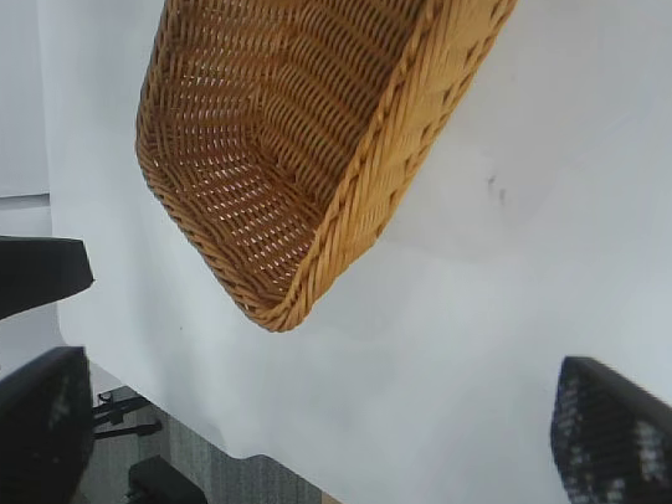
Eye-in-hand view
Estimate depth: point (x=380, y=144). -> Close to 265 mm.
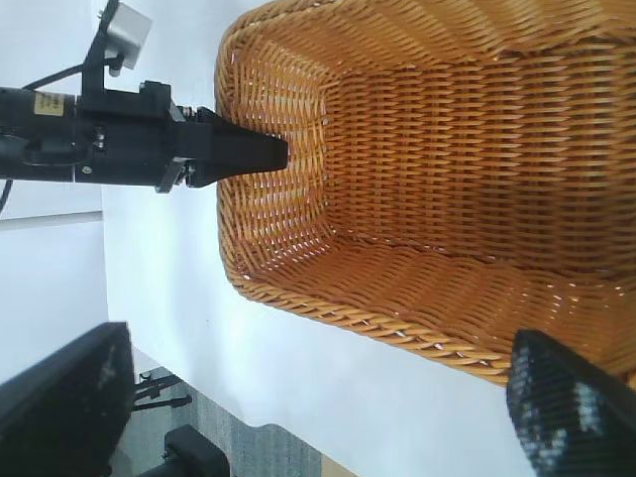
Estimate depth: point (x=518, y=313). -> Close to 263 mm.
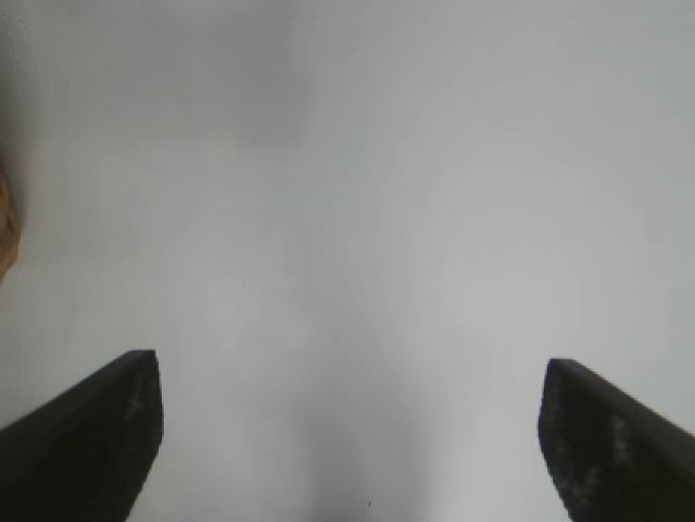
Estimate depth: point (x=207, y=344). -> Close to 322 mm.
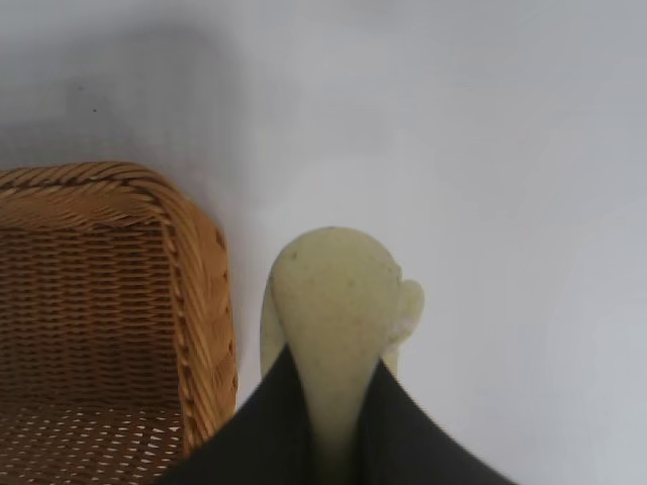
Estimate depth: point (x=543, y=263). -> Close to 284 mm.
